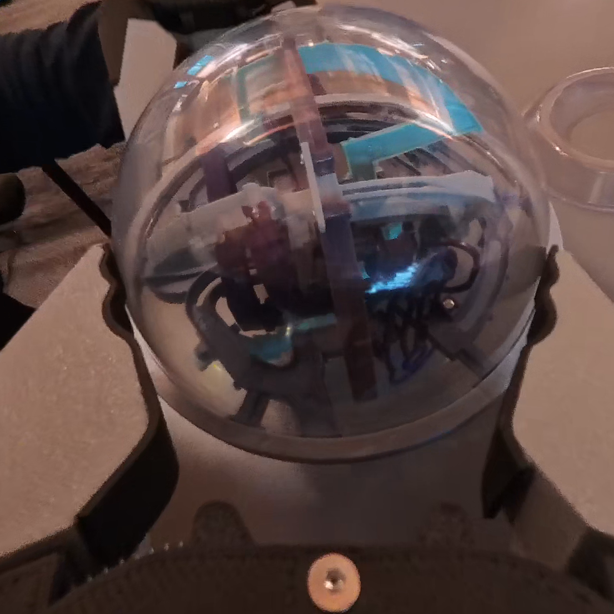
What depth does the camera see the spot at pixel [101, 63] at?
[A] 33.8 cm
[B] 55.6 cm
[A]
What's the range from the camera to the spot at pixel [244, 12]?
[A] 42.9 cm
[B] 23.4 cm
[B]
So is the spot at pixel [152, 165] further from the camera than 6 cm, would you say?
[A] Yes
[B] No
[A]
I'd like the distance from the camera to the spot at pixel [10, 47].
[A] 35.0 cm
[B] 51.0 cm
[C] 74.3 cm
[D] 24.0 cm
[A]
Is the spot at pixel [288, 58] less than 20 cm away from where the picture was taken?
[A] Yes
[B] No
[A]
